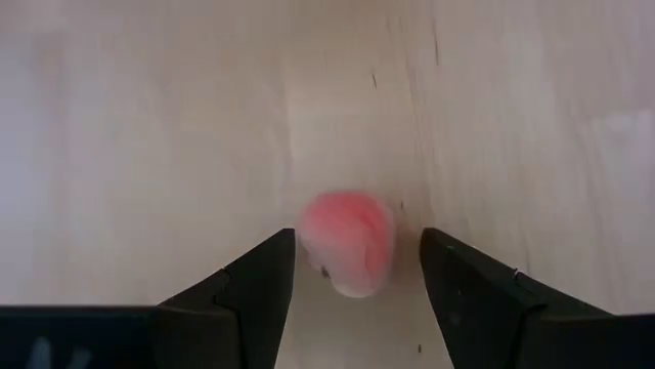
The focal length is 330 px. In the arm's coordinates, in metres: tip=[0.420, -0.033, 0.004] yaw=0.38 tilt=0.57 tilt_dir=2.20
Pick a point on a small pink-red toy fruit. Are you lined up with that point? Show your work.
Small pink-red toy fruit: pixel (349, 244)
Where the gripper would land: (361, 246)
Error right in the image: about -0.003 m
Error up in the image: about 0.000 m
Image right, in the arm's axes = (cos(yaw), sin(yaw)) = (cos(0.38), sin(0.38)) = (0.929, 0.371)
Image up, in the arm's axes = (-sin(yaw), cos(yaw)) = (-0.371, 0.929)
Move = error right * image right + error up * image up = -0.003 * (0.929, 0.371) + 0.000 * (-0.371, 0.929) = (-0.003, -0.001) m
Goal = tip + move = (0.420, -0.033) + (-0.003, -0.001) = (0.417, -0.034) m
Length of the move = sqrt((-0.003)^2 + (-0.001)^2) = 0.003 m
Lined up (within 0.02 m)? 0.003 < 0.02, so yes
